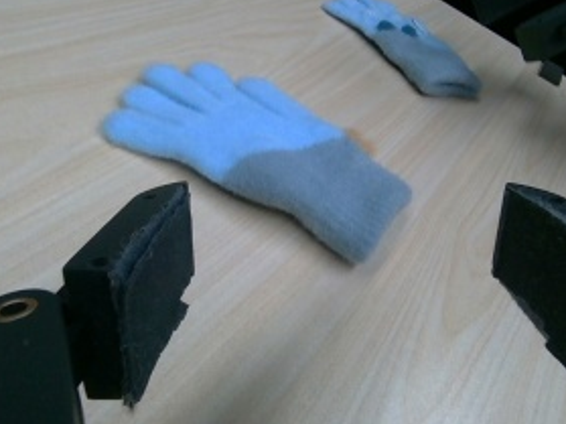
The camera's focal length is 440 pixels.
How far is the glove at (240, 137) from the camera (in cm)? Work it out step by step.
True span ≈ 13.0 cm
Edge pixels: (137, 86), (395, 214)
Apparent span = √((395 − 137)² + (214 − 86)²) = 288 px
Depth = focal length × true span ÷ apparent span = 440 × 13.0 ÷ 288 = 19.9 cm
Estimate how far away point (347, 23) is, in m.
0.337
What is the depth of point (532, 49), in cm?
24.4
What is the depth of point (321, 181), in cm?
18.1
